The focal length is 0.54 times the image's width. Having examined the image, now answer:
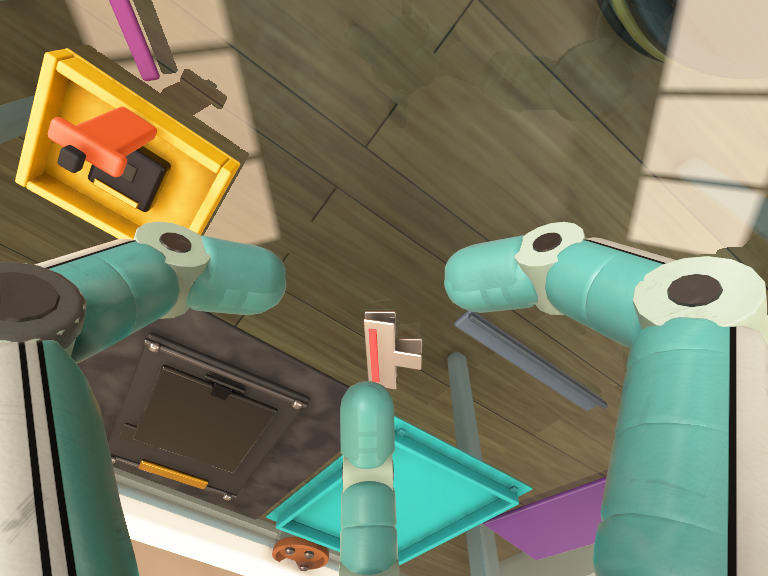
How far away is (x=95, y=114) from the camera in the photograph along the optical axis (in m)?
0.309

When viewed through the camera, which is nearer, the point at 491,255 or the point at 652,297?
the point at 652,297

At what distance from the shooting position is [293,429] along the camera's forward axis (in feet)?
1.676

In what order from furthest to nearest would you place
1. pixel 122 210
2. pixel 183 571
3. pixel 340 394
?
pixel 183 571, pixel 340 394, pixel 122 210

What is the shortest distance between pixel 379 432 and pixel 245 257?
7.0cm

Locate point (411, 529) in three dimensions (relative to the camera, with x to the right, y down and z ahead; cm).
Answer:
(4.2, 37.1, 65.1)

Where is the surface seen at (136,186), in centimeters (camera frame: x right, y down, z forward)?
(-19.0, -7.8, 32.5)

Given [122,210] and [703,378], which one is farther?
[122,210]

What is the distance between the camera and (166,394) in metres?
0.462

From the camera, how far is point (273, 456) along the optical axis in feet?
1.791

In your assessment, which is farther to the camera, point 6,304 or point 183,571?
point 183,571

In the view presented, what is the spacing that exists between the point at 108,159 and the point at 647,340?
0.902ft

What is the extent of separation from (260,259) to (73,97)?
30.3 cm

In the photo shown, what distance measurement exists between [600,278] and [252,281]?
0.253ft

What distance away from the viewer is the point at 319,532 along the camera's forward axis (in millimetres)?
661

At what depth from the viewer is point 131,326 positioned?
0.081m

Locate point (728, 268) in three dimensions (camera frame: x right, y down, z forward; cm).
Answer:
(5.6, -0.3, 6.8)

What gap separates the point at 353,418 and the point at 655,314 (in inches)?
3.66

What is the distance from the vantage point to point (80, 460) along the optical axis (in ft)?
0.173

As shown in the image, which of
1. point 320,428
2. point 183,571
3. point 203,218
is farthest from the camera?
point 183,571

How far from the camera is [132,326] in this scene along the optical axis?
8.2 centimetres

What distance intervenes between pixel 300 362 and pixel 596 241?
390 millimetres

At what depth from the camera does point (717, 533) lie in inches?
1.78
